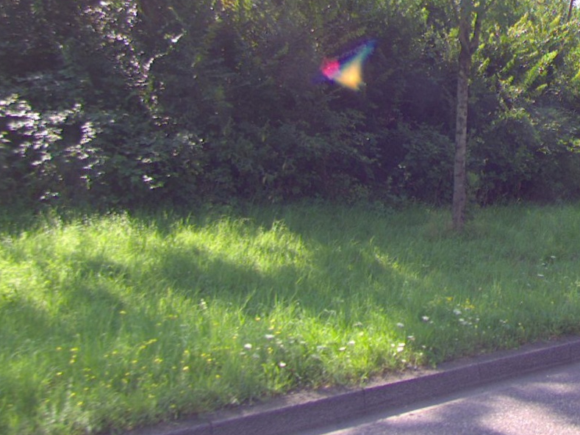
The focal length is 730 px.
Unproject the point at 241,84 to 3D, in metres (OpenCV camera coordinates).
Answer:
(-0.81, -2.22, 12.77)

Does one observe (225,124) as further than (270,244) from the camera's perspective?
Yes

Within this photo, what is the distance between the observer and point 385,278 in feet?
25.4

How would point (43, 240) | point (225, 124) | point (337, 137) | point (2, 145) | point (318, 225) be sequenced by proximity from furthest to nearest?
point (225, 124)
point (337, 137)
point (318, 225)
point (2, 145)
point (43, 240)

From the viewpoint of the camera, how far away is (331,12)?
14866mm

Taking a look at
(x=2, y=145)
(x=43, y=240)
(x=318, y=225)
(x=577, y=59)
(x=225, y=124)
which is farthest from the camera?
(x=577, y=59)

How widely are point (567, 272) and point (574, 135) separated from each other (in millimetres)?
7074

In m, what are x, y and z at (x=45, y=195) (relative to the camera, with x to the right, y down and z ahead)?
(-3.09, -0.29, 10.03)

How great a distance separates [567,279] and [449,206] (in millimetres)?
3634

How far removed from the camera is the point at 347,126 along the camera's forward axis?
1533cm

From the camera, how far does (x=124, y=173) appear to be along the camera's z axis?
34.1 ft

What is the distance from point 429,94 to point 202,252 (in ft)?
26.8

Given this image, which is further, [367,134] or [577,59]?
[577,59]

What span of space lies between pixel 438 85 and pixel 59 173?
26.2 ft

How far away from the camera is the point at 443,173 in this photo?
13.1m

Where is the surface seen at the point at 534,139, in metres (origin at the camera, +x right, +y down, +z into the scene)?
(4.94, -1.50, 14.17)

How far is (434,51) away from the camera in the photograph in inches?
589

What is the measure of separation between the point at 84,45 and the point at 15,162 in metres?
4.99

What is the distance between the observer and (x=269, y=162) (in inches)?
489

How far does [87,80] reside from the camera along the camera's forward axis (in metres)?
11.8

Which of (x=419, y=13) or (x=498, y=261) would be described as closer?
(x=498, y=261)

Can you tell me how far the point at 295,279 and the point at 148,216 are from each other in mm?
3859

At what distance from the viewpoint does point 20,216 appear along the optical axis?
9.74 meters
